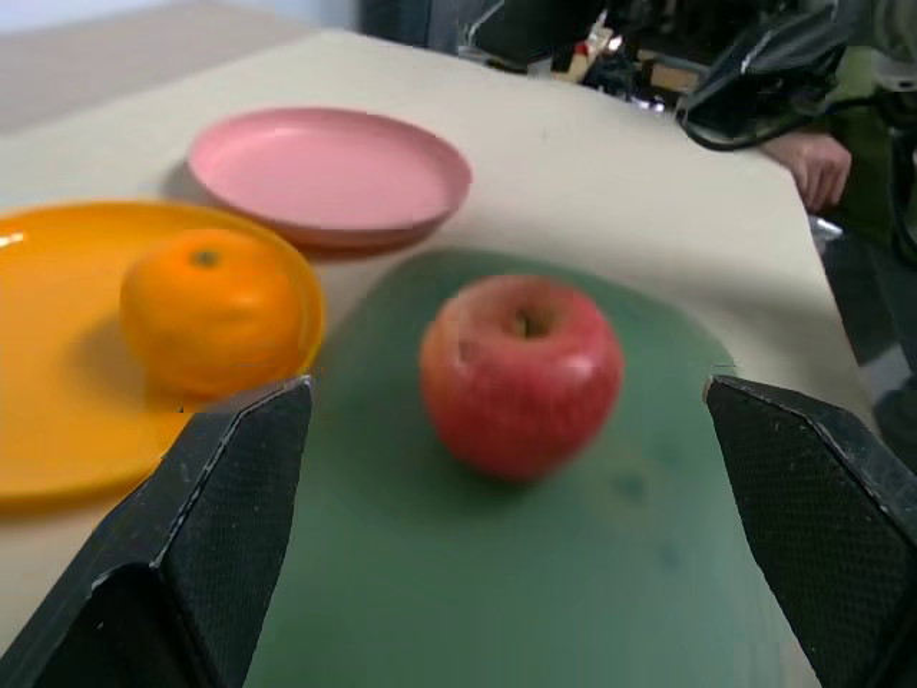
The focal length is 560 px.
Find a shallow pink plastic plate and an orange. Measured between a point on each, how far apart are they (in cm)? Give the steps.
Shallow pink plastic plate: at (341, 178), depth ≈ 41.5 cm
Orange: at (211, 311), depth ≈ 22.1 cm
Gap across the image ≈ 11.2 cm
Depth gap = 41.5 - 22.1 = 19.4 cm
Distance = √(gap across the image² + depth gap²) = √(11.2² + 19.4²) = 22.4 cm
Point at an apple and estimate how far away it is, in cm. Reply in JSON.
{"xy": [520, 351], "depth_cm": 19.4}
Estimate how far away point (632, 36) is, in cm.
20.4
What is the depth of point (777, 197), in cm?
56.5
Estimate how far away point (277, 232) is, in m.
0.330
